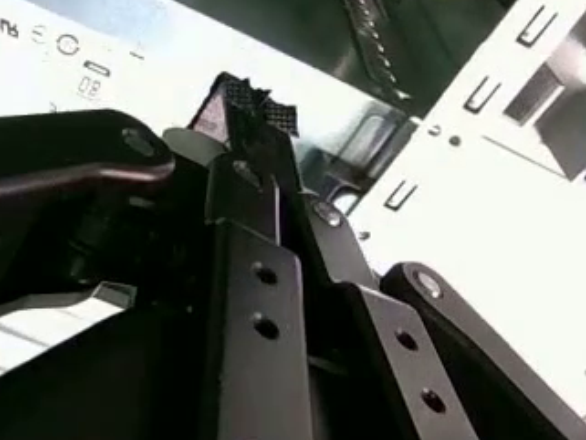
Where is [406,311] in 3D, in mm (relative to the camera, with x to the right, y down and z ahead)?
(15, 13, 104)

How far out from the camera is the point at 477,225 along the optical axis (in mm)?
448

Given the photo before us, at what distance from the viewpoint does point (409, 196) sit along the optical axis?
21.9 cm

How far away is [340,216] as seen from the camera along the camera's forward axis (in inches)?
5.09

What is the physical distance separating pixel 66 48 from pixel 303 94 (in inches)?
2.76

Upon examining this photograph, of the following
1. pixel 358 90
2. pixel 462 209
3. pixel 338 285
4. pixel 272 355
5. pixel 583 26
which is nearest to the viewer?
pixel 272 355

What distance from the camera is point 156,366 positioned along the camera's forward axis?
0.082m

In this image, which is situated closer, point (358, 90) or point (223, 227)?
point (223, 227)

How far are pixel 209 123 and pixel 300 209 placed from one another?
34mm

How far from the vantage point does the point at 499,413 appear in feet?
0.348

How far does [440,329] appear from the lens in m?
0.113

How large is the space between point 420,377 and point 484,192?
35.7cm

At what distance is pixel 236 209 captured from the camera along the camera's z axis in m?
0.110

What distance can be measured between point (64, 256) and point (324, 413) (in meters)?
0.043

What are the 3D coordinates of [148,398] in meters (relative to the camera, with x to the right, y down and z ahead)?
(-0.015, 0.019, 0.077)

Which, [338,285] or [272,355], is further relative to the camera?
[338,285]

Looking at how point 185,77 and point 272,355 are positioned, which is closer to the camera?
point 272,355

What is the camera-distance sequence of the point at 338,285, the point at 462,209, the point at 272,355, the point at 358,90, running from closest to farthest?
1. the point at 272,355
2. the point at 338,285
3. the point at 358,90
4. the point at 462,209

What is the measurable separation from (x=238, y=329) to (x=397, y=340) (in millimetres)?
25

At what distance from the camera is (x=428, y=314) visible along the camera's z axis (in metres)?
0.115

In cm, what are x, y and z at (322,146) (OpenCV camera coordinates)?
(0.8, -2.2, 22.3)

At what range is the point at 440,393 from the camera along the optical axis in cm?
9.0

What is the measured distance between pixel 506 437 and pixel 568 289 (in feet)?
1.331
